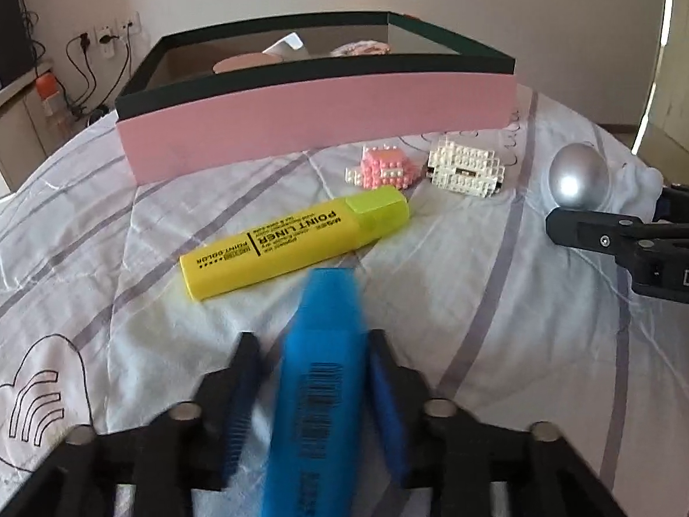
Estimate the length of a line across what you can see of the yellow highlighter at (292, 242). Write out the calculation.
True size ~ 10.0 cm
Edges: (184, 281), (407, 202)
Size in the image = sqrt((407 - 184)**2 + (281 - 202)**2) = 237 px
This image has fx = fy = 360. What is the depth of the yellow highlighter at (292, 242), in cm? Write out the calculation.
Distance from the camera = focal length * true size / size in the image = 360 * 10.0 / 237 = 15.2 cm
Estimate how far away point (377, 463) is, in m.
0.088
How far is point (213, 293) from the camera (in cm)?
13.6
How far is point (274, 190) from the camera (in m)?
0.188
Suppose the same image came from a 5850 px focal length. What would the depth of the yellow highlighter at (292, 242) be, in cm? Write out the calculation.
Distance from the camera = focal length * true size / size in the image = 5850 * 10.0 / 237 = 246.8 cm
